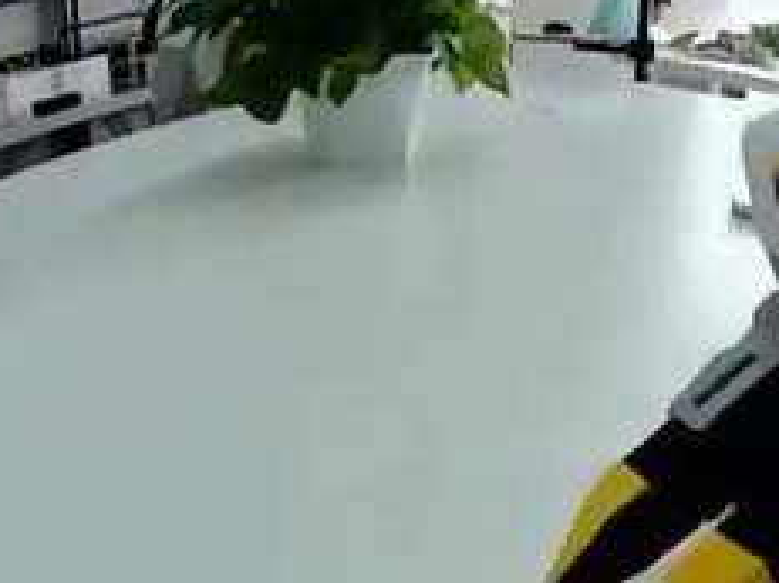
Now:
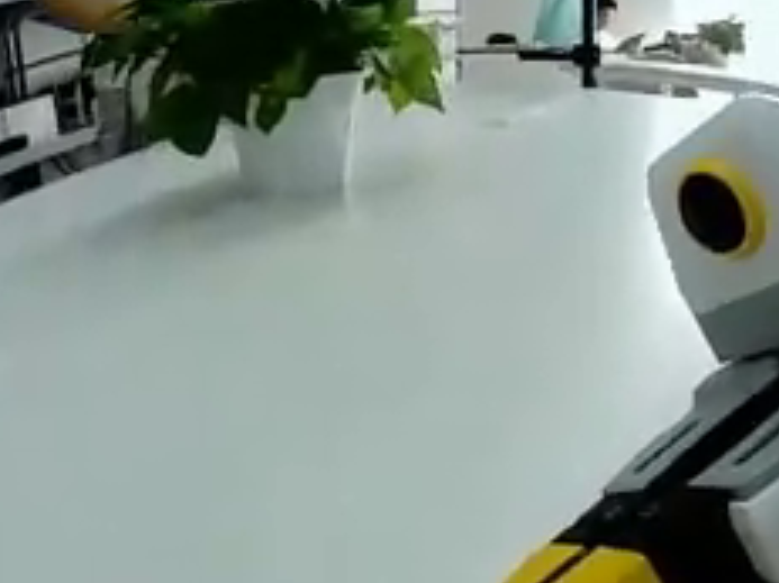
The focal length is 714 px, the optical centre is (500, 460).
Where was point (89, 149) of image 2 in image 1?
[140, 110]
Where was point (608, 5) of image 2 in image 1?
[663, 1]
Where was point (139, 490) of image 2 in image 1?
[224, 424]
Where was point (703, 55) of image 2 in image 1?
[754, 56]
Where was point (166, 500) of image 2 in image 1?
[251, 434]
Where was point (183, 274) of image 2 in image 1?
[255, 234]
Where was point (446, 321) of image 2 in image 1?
[510, 294]
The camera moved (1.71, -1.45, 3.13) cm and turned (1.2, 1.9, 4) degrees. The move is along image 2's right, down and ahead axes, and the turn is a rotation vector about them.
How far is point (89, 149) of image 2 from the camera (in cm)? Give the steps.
Same point in image 1: (140, 110)
Lens distortion: too large to triangulate
Depth by eye ≈ 214.1 cm
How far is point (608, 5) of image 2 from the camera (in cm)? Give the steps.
Same point in image 1: (663, 1)
Lens distortion: too large to triangulate
Depth by eye ≈ 432.2 cm
